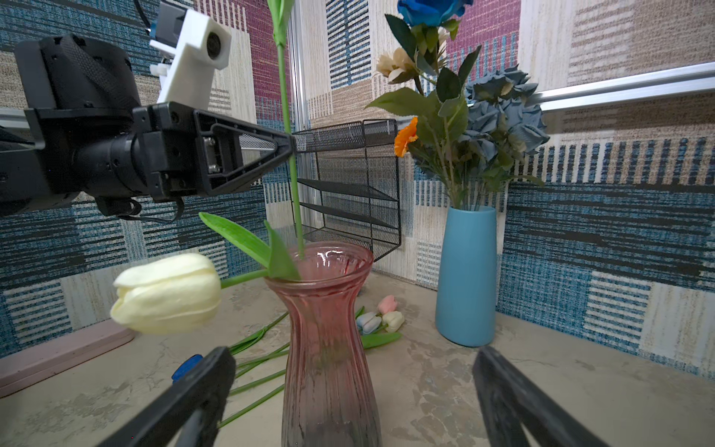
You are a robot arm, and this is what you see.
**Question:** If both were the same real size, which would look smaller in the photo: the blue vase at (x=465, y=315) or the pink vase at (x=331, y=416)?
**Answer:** the blue vase

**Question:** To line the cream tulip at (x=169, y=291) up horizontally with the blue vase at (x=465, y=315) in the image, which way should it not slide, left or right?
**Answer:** left

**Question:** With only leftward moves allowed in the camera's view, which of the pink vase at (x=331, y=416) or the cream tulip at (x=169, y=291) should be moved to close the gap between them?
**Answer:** the pink vase

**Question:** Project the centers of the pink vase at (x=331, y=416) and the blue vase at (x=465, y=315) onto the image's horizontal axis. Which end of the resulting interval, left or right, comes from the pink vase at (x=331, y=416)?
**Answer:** left

